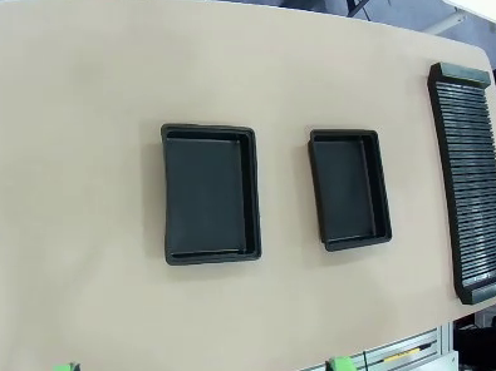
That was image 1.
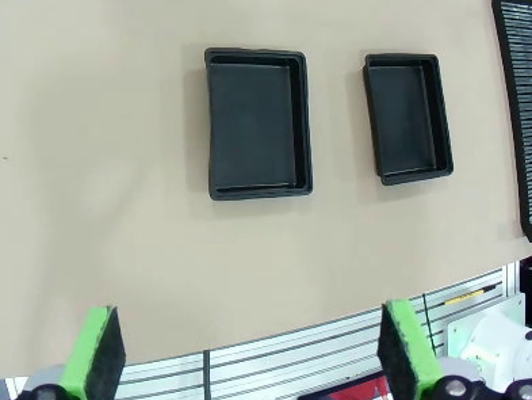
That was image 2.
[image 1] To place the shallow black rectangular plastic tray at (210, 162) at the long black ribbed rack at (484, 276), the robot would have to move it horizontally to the right in the image.
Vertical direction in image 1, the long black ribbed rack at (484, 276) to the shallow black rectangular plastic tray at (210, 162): up.
